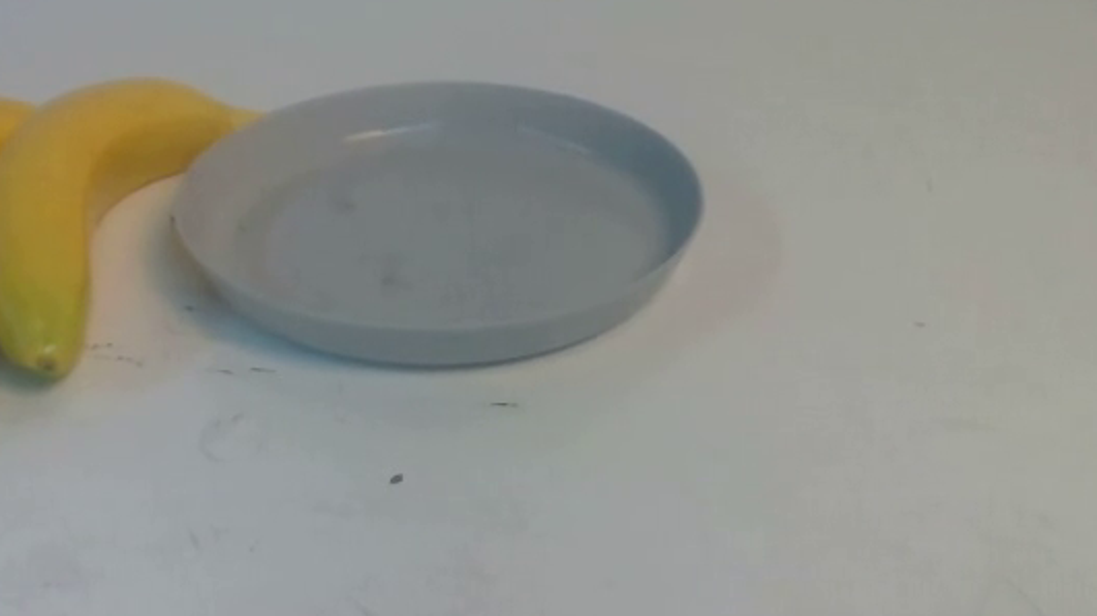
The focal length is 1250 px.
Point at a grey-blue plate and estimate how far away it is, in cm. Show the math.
Position in the image: (426, 222)
Opposite edges: (176, 224), (697, 224)
Size in pixels = 697 - 176 = 521 px
True size ≈ 18.4 cm
Depth = focal length * true size / size in pixels = 1250 * 18.4 / 521 = 44.1 cm
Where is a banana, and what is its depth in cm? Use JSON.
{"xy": [106, 139], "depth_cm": 45.1}
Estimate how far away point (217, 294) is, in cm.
43.7
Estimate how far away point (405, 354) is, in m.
0.400
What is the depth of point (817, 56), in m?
0.603
